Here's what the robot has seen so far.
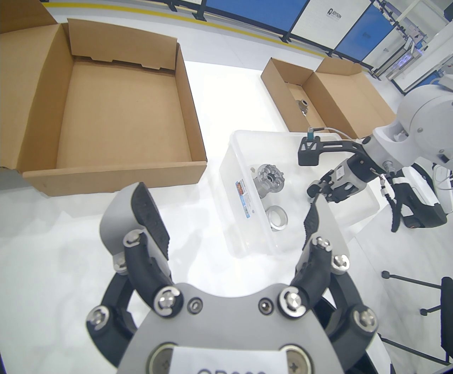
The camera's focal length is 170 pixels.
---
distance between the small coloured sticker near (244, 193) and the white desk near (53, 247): 27.2 centimeters
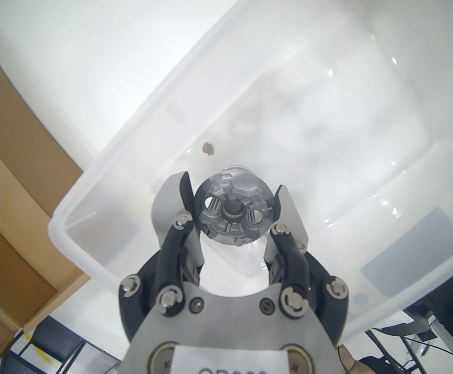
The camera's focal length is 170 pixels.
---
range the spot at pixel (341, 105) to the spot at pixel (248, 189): 12.6 centimeters
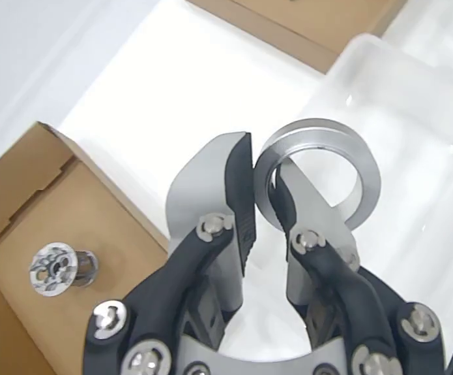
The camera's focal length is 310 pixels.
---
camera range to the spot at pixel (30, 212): 44.2 centimeters
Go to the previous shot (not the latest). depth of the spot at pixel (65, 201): 14.4 centimeters
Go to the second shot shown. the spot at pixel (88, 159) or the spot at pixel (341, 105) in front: the spot at pixel (341, 105)
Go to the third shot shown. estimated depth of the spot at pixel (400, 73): 32.7 centimeters
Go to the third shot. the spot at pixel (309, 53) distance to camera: 38.6 centimeters
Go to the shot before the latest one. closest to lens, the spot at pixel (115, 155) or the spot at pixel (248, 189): the spot at pixel (248, 189)
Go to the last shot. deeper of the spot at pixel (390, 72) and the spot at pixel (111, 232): the spot at pixel (111, 232)
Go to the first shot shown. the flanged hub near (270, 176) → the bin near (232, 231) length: 12.0 centimeters
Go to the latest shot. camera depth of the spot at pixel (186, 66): 45.1 centimeters
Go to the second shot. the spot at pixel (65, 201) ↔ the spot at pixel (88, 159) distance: 5.6 centimeters
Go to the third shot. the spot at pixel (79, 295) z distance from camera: 40.7 centimeters
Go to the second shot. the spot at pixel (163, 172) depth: 18.2 centimeters
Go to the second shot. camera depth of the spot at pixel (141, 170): 18.2 centimeters
